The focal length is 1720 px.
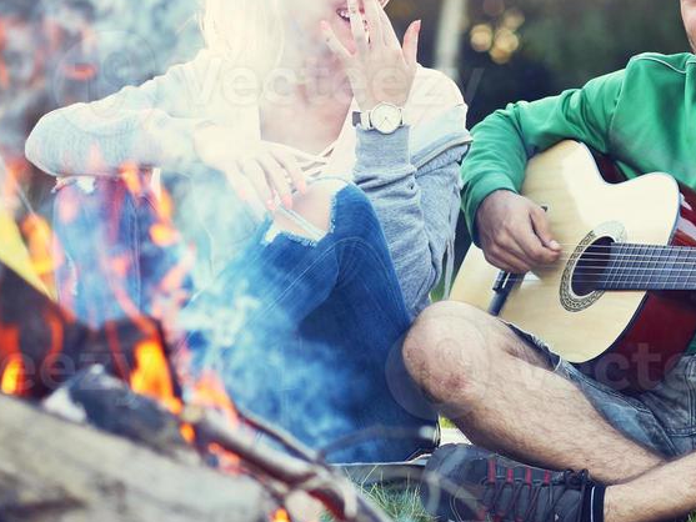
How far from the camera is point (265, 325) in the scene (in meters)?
3.59

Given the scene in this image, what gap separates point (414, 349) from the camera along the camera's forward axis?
350cm

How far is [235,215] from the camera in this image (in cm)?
388

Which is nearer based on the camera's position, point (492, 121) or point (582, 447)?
point (582, 447)

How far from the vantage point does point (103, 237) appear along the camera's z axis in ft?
13.1

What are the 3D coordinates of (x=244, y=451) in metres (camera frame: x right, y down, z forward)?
(-0.14, 0.26, 2.45)

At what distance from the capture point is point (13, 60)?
34.7ft

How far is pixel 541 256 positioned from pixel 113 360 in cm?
131

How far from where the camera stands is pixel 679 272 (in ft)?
11.4

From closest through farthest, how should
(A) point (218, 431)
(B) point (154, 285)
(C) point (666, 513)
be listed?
(A) point (218, 431), (C) point (666, 513), (B) point (154, 285)

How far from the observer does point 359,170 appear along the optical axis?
3.65 meters

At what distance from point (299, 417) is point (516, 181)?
0.80 metres

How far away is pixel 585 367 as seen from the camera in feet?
12.0

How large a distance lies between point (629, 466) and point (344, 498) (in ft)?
3.69

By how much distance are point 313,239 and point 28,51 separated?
677 centimetres

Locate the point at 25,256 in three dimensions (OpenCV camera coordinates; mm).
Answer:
(-1086, -20, 5983)

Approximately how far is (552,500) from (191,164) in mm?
1105

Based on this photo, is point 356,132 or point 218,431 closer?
point 218,431

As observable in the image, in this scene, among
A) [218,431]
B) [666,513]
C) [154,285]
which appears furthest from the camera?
[154,285]

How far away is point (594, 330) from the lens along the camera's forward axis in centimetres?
366

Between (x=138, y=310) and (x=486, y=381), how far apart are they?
879 millimetres

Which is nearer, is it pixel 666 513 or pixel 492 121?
pixel 666 513

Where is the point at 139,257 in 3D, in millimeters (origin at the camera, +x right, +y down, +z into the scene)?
(-467, -10, 3955)
